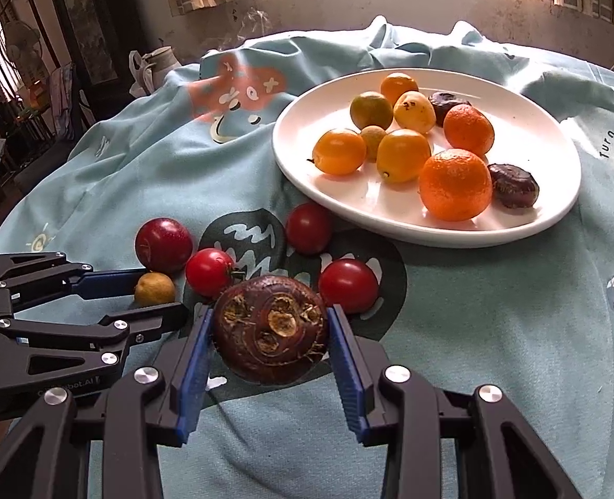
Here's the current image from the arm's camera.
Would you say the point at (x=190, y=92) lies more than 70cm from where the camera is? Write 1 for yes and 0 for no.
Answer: 0
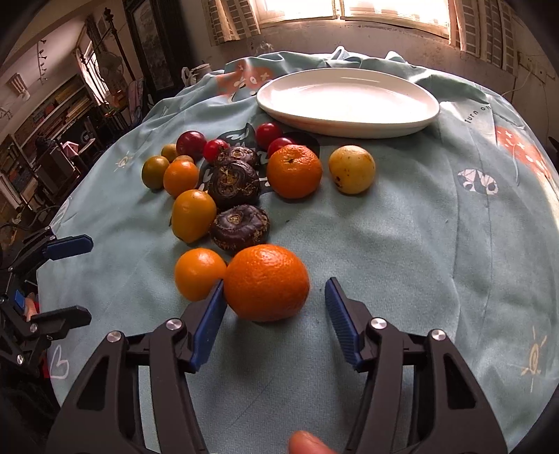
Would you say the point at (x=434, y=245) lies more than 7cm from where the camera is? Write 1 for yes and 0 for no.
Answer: 1
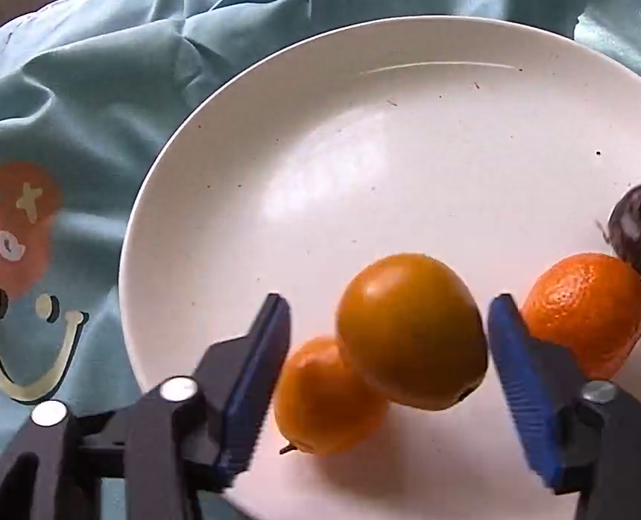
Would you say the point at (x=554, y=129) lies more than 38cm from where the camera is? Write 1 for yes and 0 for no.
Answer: 0
